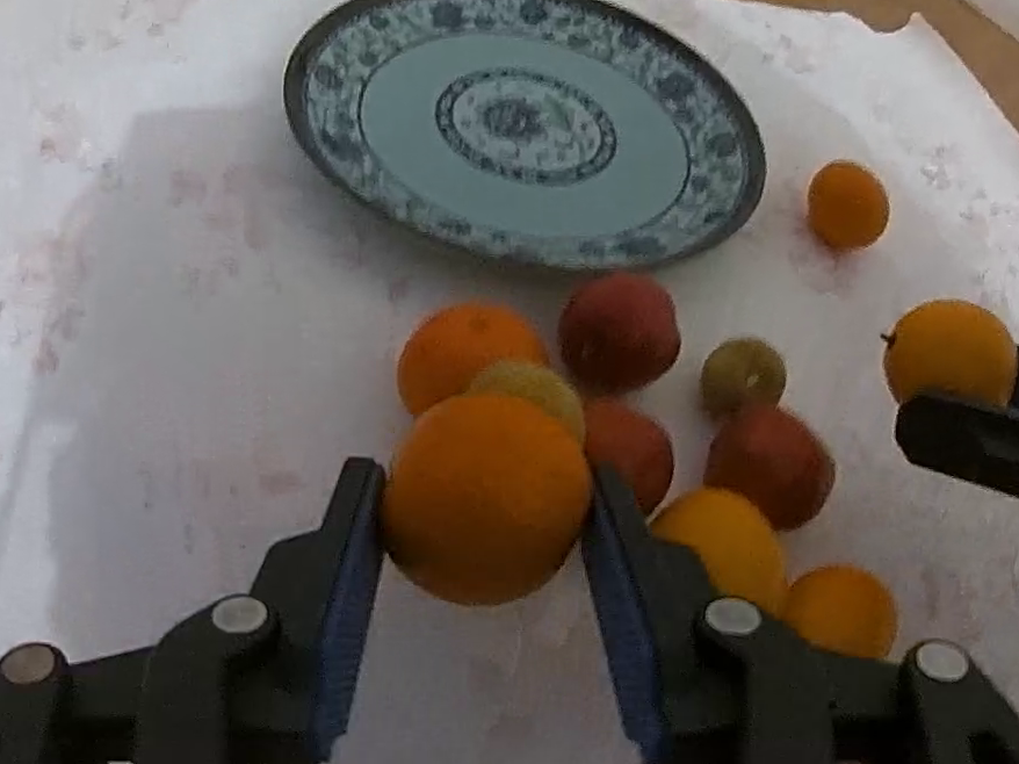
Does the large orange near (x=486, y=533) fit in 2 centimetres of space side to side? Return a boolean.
False
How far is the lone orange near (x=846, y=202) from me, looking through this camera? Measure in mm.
235
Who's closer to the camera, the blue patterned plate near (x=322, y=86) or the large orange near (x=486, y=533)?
large orange
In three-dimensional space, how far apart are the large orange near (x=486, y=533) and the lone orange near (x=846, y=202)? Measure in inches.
8.0
